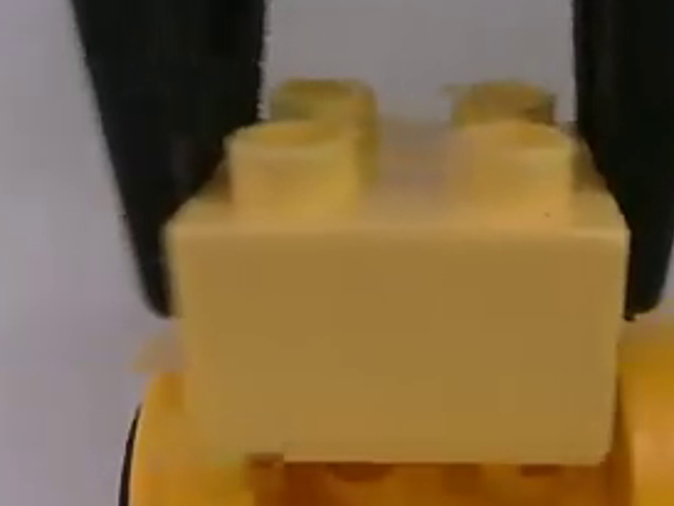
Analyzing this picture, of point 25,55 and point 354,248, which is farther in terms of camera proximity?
point 25,55

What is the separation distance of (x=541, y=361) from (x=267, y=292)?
0.81 inches

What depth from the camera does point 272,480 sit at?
88 mm

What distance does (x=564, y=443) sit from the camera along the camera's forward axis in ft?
0.236

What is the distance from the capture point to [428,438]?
0.240 feet

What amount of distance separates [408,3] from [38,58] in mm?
67

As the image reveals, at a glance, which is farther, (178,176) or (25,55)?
(25,55)

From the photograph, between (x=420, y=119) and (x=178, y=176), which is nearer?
(x=178, y=176)

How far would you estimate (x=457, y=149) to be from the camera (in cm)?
7.8

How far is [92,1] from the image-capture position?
7.2 centimetres

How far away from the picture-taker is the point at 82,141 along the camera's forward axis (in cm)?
16.5

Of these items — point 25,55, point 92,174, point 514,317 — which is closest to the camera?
point 514,317

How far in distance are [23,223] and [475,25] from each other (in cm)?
8.4

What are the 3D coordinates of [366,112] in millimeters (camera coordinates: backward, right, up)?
(-85, 3, 12)

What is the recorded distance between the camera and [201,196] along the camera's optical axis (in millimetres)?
76

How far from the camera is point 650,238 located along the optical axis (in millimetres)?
74

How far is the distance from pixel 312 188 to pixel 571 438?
2.7 centimetres

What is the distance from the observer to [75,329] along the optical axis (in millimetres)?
138

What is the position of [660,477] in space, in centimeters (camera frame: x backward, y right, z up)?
(-7.9, 2.8, -1.9)

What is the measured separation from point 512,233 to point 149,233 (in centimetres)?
2.8

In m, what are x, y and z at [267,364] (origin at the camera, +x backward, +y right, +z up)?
(-0.073, -0.005, -0.008)

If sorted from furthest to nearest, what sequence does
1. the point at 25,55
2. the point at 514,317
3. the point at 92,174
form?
the point at 25,55
the point at 92,174
the point at 514,317

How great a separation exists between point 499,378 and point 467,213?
0.013 metres
